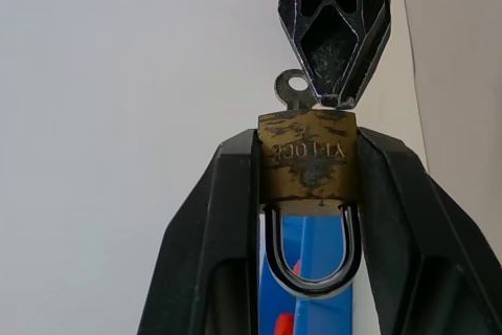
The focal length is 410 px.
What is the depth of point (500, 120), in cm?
26.9
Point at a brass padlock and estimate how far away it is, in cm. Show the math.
Location: (310, 173)
Endpoints: (306, 91), (312, 298)
Span in pixels = √((312 − 306)² + (298 − 91)²) = 207 px
Real span ≈ 4.8 cm
Depth = focal length × real span / span in pixels = 410 × 4.8 / 207 = 9.5 cm
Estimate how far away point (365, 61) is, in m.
0.10
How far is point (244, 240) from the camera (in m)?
0.06
